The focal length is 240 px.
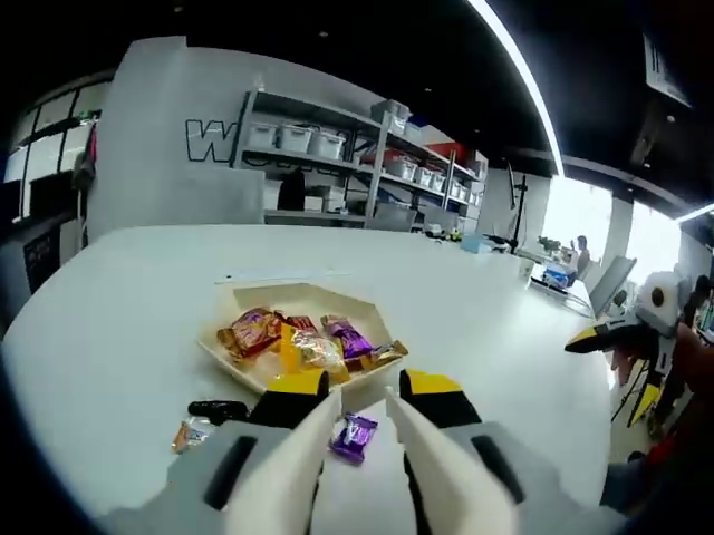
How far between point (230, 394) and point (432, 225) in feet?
4.854

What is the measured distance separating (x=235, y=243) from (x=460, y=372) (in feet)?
2.073

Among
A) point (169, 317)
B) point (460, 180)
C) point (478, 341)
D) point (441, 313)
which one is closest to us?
point (169, 317)

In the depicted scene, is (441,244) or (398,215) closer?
(441,244)

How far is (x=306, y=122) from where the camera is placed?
2281 millimetres

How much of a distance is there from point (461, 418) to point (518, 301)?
0.601m

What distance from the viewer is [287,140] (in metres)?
1.797

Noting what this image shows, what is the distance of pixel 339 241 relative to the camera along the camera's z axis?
2.805ft

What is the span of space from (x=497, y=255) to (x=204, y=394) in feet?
5.060

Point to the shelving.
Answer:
[357, 156]

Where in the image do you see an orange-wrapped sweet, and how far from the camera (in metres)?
(192, 435), 0.104 metres

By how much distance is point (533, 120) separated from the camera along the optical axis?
2.453 meters

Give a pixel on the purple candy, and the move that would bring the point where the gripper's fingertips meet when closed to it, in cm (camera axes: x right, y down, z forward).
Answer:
(353, 437), offset (-0.4, 7.2, 1.4)

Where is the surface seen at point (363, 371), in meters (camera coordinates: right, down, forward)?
(0.001, 0.103, 0.218)

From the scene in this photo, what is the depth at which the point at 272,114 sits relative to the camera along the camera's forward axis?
78.88 inches

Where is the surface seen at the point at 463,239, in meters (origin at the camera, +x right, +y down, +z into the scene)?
(0.585, -0.166, 1.262)

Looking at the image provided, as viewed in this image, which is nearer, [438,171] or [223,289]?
[223,289]

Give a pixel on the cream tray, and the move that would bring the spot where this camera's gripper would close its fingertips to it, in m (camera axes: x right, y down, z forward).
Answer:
(241, 357), offset (-0.105, 0.030, 0.057)

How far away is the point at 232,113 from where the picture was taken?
1811mm

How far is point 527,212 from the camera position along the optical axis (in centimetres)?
440.6

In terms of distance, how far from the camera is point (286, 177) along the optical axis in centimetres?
238.0
